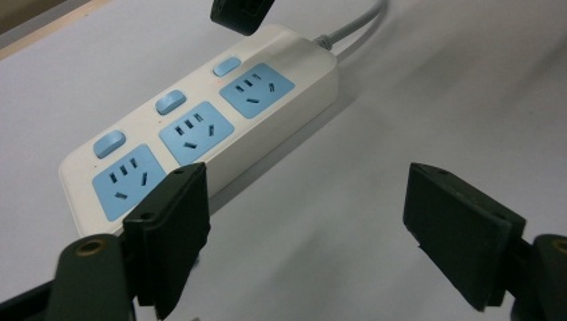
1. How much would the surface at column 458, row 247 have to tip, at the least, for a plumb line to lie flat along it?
approximately 16 degrees
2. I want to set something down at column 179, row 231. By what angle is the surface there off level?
approximately 83 degrees
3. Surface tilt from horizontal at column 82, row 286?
approximately 39 degrees
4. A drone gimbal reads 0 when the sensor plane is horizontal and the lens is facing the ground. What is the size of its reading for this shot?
approximately 36 degrees
